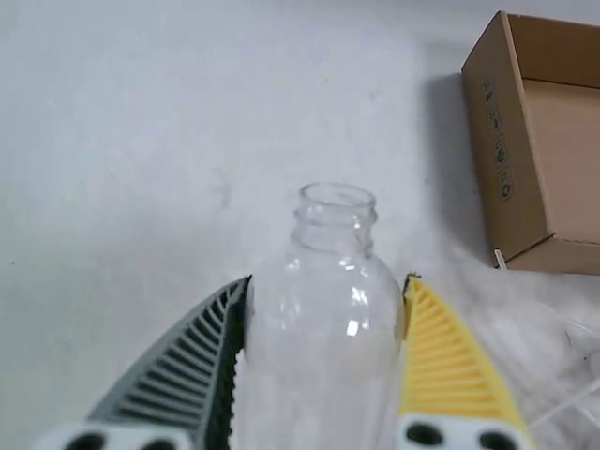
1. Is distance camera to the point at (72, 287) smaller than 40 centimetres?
yes
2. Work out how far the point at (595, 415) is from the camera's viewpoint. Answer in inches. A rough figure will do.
8
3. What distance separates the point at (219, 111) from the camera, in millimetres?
278
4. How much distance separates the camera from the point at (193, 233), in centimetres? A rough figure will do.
24
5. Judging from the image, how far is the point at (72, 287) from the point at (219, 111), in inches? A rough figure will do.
5
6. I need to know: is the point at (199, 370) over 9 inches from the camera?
no
